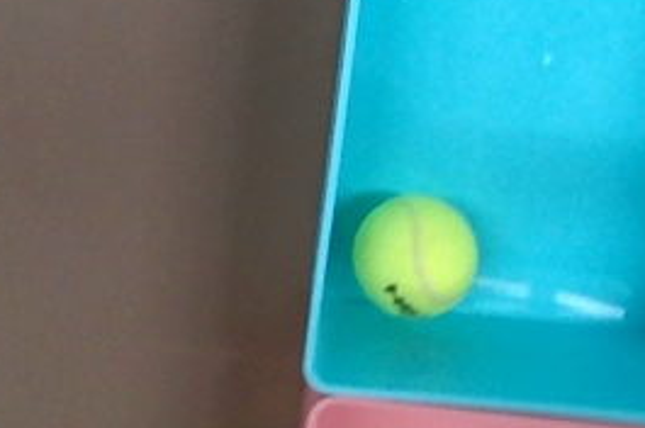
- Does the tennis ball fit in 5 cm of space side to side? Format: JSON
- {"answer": false}
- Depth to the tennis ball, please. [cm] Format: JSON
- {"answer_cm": 48}
